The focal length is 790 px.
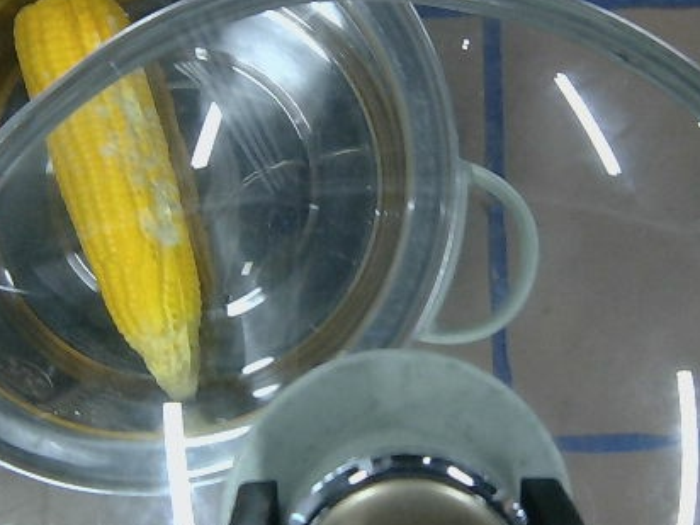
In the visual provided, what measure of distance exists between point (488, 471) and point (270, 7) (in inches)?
4.64

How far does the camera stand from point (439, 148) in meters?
0.301

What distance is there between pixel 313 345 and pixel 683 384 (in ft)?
0.706

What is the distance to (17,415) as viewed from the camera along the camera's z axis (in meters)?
0.300

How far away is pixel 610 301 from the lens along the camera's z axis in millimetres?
432

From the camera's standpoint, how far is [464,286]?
1.409ft

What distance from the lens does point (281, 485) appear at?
0.150m

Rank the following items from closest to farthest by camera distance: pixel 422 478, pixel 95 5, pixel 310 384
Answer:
pixel 422 478, pixel 310 384, pixel 95 5

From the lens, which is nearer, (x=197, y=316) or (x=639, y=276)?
(x=197, y=316)

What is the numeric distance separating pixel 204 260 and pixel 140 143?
0.223 feet

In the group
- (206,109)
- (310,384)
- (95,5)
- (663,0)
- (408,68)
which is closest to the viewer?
(310,384)

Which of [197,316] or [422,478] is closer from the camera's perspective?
[422,478]

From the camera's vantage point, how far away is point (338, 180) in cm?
37.3

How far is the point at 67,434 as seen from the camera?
29.9 cm

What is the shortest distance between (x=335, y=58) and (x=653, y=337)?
0.231 m

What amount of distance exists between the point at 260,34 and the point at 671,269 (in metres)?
0.251

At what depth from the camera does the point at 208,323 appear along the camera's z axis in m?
0.372

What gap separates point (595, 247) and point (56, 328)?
0.910 ft

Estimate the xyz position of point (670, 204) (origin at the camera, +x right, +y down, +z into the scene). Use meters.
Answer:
(0.173, -0.031, 0.428)

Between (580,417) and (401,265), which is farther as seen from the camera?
(580,417)

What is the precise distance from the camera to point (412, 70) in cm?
29.8

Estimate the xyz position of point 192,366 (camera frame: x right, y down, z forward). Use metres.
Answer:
(-0.070, 0.046, 0.352)

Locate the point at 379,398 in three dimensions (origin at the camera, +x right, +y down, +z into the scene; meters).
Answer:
(0.006, 0.026, 0.154)
